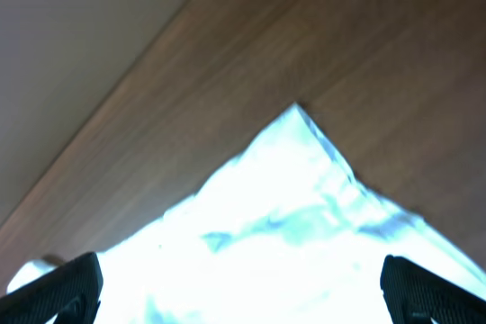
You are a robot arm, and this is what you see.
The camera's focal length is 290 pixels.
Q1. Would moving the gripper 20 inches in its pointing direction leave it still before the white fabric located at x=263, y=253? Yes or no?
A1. No

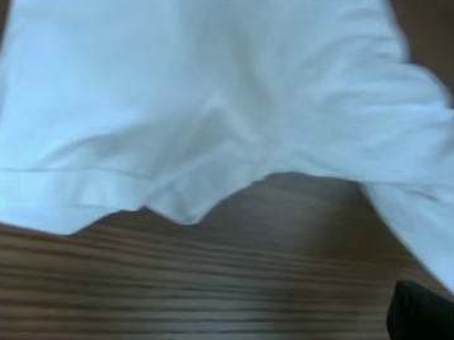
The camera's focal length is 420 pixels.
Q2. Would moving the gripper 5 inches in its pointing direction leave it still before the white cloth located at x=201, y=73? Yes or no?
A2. Yes

